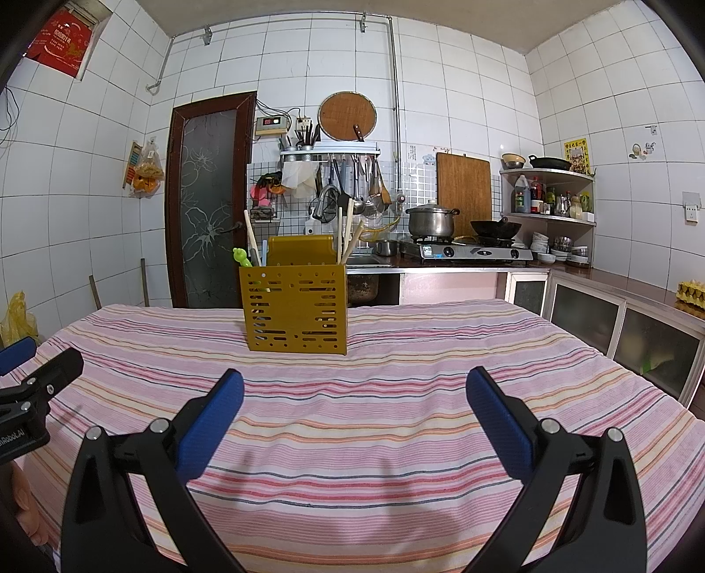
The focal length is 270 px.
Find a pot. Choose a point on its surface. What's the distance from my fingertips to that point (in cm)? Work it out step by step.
Where the fingertips would meet: at (355, 364), depth ~ 12.9 cm
Pot: at (430, 221), depth ~ 129.6 cm
Ahead = object depth - fingertip depth = 129.6 - 12.9 = 116.7 cm
Right of the fingertips ~ 38.4 cm
Down from the fingertips ~ -37.9 cm
Total distance = sqrt(ahead**2 + right**2 + down**2) = sqrt(116.7**2 + 38.4**2 + (-37.9)**2) = 128.6 cm
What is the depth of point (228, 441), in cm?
19.7
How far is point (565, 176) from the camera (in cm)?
131.6
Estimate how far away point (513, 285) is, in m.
1.24
